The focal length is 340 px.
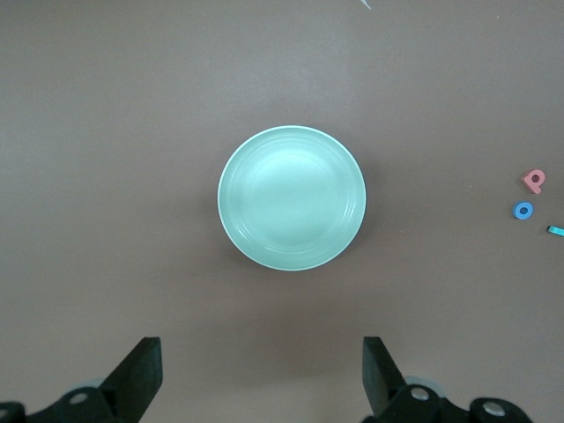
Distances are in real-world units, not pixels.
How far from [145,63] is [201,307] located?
0.350m

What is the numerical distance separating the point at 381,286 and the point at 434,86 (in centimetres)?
28.8

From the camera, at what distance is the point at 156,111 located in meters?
0.451

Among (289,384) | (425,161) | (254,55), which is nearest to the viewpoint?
(254,55)

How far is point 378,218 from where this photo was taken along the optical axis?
486 millimetres

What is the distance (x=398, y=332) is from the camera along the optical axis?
1.733 feet

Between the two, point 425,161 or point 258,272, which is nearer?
point 425,161

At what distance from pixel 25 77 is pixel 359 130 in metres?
0.445

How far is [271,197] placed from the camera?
0.475 m

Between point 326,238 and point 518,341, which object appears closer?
point 326,238

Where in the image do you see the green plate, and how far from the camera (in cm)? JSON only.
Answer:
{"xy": [292, 198], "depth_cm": 47.5}

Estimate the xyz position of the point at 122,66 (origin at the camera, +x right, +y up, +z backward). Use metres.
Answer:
(-0.210, 0.192, -0.438)

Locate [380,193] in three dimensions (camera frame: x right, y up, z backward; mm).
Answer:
(133, 31, -477)

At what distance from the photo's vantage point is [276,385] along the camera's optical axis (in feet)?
1.814

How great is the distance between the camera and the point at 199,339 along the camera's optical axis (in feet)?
1.749

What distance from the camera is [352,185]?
1.509ft

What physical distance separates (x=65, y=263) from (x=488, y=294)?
63.7 cm

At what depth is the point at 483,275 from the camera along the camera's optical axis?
19.89 inches
